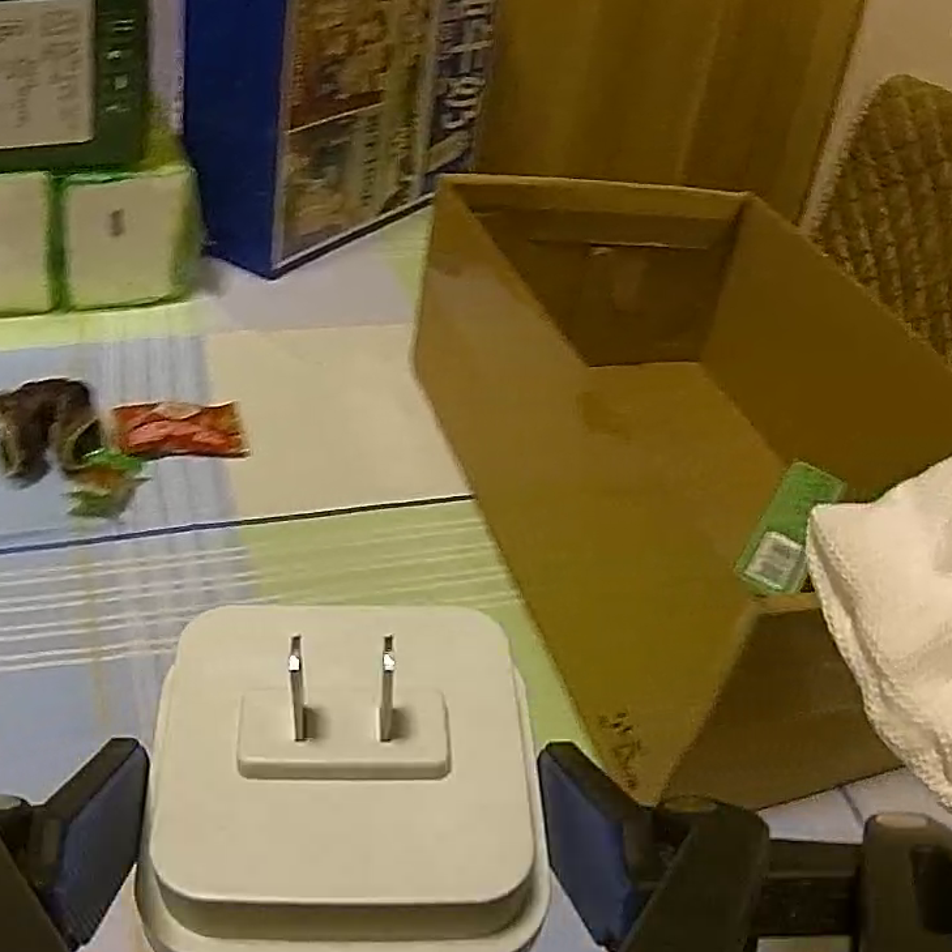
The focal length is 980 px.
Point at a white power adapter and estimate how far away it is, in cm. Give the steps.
Pixel: (346, 828)
Opposite edges: (149, 798), (539, 803)
Apparent span = sqrt((539 - 149)^2 + (803 - 798)^2) = 390 px
True span ≈ 5.5 cm
Depth = focal length * true span / apparent span = 980 * 5.5 / 390 = 13.8 cm
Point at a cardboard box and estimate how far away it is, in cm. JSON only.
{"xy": [630, 357], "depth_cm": 62.0}
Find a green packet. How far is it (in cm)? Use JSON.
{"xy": [775, 558], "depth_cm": 40.7}
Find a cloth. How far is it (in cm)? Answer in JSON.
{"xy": [920, 570], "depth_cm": 19.0}
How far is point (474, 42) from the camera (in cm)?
72.3
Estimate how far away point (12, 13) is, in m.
0.48
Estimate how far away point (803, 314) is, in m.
0.52
